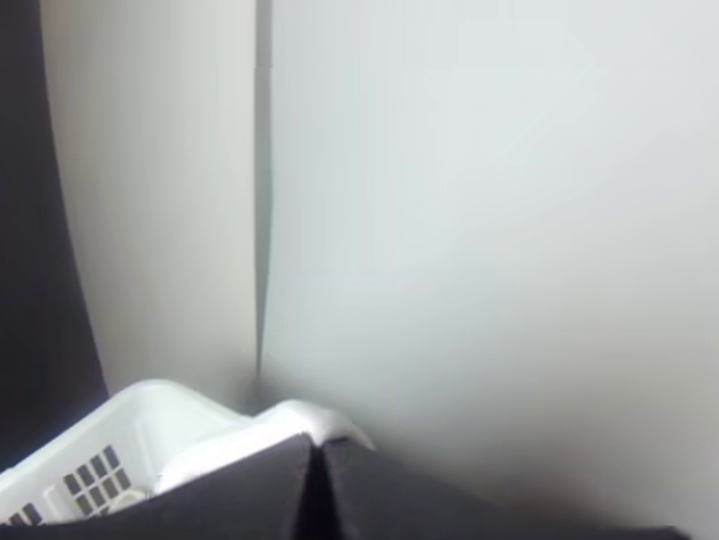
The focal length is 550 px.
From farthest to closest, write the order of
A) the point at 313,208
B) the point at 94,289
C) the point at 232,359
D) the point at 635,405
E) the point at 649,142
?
1. the point at 94,289
2. the point at 232,359
3. the point at 313,208
4. the point at 635,405
5. the point at 649,142

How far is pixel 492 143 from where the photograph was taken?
1.666 feet

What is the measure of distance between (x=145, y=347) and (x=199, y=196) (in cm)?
43.2

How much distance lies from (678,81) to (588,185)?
0.130 m

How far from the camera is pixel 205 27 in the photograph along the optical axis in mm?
648

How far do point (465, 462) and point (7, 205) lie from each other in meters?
0.911

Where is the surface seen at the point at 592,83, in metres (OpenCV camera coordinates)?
(0.205, -0.164, 0.429)

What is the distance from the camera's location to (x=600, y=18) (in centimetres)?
40.0

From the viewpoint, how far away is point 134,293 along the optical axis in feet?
3.285

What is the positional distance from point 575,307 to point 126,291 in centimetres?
84.5

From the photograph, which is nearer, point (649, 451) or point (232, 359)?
point (649, 451)

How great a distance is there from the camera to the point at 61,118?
93.8 cm

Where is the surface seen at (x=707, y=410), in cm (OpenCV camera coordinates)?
(35.7, 13.5, 46.3)

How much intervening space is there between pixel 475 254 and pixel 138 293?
693mm

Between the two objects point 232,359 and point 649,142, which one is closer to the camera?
point 649,142

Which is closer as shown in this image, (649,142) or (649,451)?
(649,142)

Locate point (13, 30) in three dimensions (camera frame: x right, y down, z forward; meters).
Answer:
(-0.610, -0.447, 0.777)

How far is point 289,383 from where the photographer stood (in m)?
0.830

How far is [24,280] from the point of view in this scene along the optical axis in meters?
0.956

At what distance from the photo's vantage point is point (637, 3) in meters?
0.376

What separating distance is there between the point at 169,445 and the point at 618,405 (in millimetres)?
523

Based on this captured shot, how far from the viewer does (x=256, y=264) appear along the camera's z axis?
0.767m

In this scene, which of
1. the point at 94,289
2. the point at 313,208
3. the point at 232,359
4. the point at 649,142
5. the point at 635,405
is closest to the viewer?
the point at 649,142
